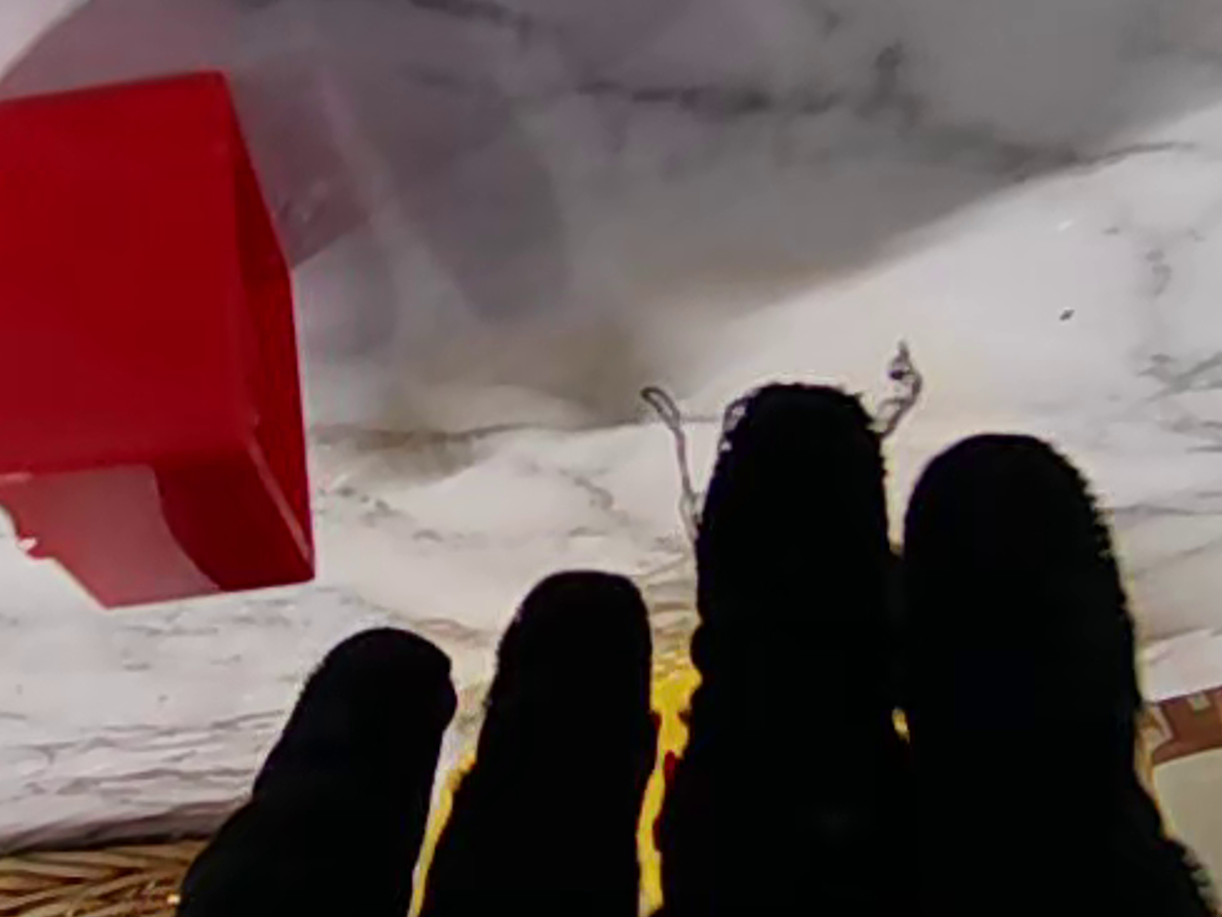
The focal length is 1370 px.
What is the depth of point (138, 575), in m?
0.112
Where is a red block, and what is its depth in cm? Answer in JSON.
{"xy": [126, 428], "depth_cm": 9.3}
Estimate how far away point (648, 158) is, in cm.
12.4
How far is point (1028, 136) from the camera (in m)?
0.129
